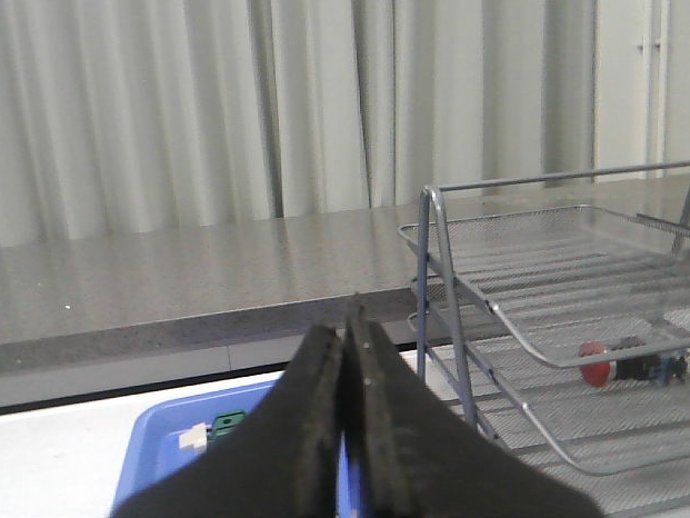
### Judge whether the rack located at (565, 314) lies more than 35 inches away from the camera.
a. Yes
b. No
b.

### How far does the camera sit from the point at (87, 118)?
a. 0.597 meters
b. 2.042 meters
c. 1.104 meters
c.

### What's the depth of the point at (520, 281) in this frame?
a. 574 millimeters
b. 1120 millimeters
a.

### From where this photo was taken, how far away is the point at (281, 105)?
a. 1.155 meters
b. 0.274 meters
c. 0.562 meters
a.

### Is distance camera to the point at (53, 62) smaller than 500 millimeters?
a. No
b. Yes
a.

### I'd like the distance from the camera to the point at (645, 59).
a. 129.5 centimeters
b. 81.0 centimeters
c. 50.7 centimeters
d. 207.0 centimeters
a.

